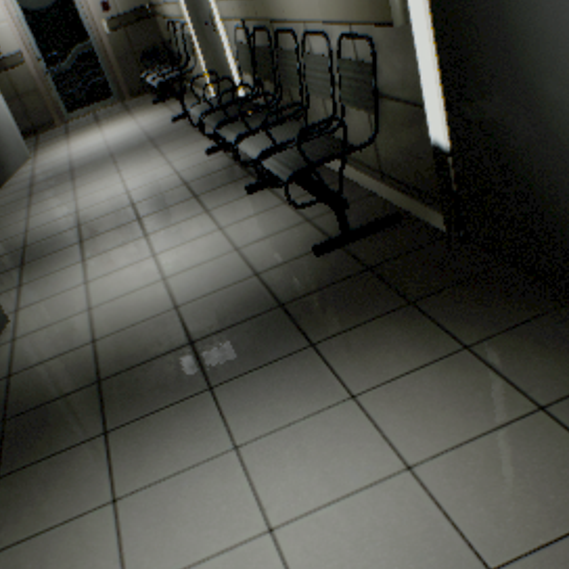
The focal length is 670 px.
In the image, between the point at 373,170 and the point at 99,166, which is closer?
the point at 373,170

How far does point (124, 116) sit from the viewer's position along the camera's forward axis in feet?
35.2

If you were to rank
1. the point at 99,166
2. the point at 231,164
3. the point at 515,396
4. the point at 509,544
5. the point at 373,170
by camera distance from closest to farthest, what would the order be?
the point at 509,544 < the point at 515,396 < the point at 373,170 < the point at 231,164 < the point at 99,166

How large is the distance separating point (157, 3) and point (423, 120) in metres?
8.36

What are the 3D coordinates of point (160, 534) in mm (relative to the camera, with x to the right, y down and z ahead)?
(-431, 867, 2194)

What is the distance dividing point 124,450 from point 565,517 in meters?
1.73

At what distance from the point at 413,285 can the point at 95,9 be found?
9.94 m

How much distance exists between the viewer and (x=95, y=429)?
2.94m

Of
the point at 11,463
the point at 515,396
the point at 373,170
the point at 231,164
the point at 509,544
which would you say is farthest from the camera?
the point at 231,164

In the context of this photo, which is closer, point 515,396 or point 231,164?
point 515,396

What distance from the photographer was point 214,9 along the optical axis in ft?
23.1

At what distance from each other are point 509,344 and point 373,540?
1072mm

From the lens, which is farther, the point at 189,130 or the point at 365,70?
the point at 189,130

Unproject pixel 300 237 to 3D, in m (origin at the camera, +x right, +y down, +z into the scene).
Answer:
(0.10, -0.25, 4.26)

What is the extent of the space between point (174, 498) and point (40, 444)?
936 millimetres

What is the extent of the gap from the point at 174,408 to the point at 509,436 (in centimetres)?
144

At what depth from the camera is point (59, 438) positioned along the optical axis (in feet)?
9.71

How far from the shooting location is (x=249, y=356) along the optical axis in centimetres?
312

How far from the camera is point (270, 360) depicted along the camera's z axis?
3025 millimetres

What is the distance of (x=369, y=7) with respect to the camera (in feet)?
11.8

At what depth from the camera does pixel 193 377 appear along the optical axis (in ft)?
10.2

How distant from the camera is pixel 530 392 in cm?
231

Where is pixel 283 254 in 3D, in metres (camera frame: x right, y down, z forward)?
(-0.01, -0.15, 4.10)
